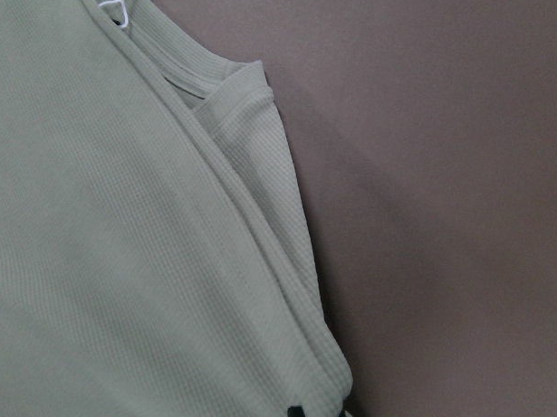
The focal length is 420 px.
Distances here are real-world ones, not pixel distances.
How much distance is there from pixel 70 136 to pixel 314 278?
160 mm

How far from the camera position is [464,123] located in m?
0.209

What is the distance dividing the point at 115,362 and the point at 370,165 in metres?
0.163

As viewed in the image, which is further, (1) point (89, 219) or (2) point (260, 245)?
(1) point (89, 219)

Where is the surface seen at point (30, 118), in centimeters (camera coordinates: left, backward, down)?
(14.5, -24.5, -5.3)

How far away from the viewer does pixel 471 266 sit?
0.664 ft

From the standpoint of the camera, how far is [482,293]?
0.658 feet

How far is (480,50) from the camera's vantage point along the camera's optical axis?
0.210m

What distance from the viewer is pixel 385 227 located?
0.210 m

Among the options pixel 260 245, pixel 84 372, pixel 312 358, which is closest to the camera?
pixel 312 358

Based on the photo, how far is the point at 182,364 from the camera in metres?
0.197

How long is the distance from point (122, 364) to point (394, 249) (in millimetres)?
147

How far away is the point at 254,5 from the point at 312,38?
0.124 ft

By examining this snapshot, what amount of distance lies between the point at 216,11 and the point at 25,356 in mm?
218

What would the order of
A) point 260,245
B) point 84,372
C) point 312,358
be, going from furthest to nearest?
point 84,372, point 260,245, point 312,358

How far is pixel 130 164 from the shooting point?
0.745 feet

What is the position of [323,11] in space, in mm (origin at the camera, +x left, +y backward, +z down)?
(-24, -225, -106)

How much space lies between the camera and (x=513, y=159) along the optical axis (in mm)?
204

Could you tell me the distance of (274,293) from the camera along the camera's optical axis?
17.9 centimetres

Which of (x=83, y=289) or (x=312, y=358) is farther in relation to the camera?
(x=83, y=289)

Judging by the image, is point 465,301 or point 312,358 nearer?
point 312,358

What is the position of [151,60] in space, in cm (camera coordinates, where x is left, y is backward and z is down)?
(7.0, -23.1, -8.2)

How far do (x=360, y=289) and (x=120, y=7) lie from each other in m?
0.205
